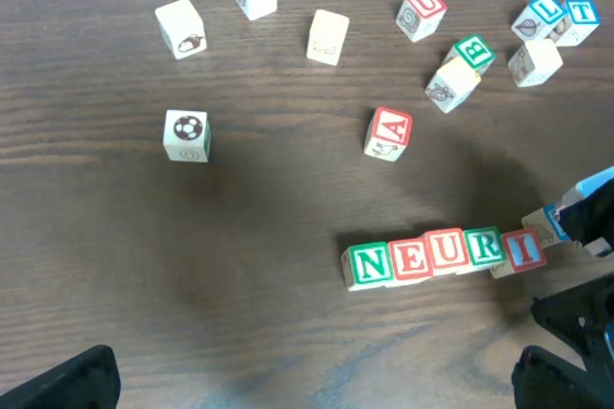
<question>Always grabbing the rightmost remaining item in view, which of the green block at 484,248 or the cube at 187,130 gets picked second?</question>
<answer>the cube</answer>
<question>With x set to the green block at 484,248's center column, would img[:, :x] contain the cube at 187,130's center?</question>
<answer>yes</answer>
